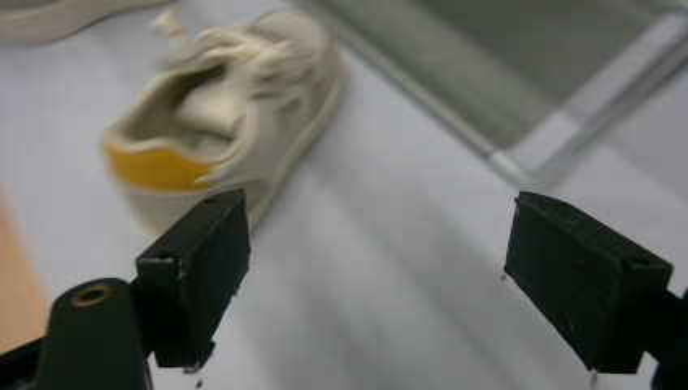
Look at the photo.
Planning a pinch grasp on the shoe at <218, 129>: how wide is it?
0.071 m.
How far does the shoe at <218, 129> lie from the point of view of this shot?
0.166 m.
